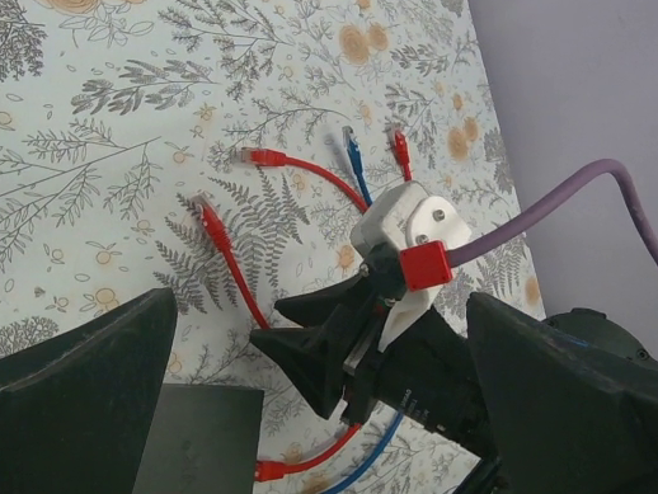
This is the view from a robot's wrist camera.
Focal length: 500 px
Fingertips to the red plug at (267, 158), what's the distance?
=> 260 millimeters
